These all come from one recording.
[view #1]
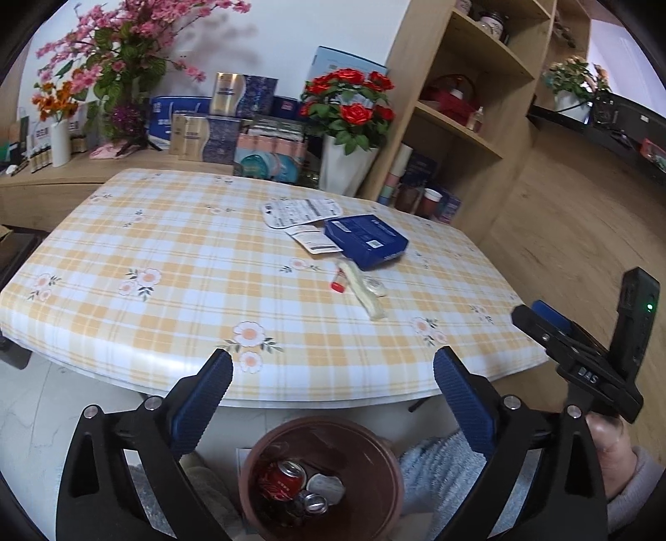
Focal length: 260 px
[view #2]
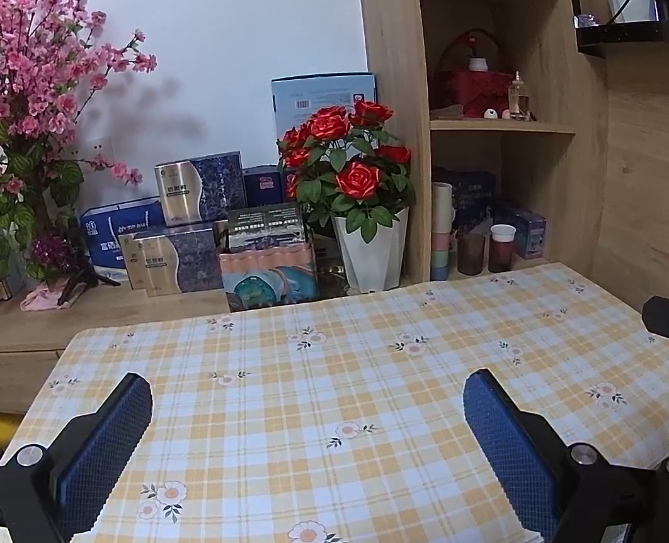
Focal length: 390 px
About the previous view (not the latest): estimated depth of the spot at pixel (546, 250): 0.635m
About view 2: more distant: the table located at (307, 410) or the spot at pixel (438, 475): The table located at (307, 410)
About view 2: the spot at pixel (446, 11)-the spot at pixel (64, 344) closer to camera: The spot at pixel (64, 344)
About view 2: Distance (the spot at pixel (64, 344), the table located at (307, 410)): 0.631m
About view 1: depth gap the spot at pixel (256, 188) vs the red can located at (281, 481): 0.197m
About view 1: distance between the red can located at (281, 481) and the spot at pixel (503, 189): 1.151m
